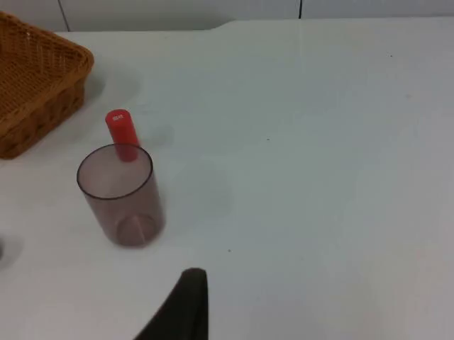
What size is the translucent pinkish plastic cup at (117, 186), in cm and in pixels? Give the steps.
Actual size ≈ 10.7 cm
Endpoints: (109, 144), (130, 246)
Apparent size = √((130 - 109)² + (246 - 144)²) = 104 px
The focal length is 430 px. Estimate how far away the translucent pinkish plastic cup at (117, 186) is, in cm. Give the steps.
Distance = focal length × actual size / apparent size = 430 × 10.7 / 104 = 44.2 cm
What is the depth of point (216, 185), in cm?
50.7
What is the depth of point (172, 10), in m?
0.737
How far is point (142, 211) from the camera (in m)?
0.406
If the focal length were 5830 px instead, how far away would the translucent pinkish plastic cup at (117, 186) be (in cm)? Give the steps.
Distance = focal length × actual size / apparent size = 5830 × 10.7 / 104 = 599.8 cm
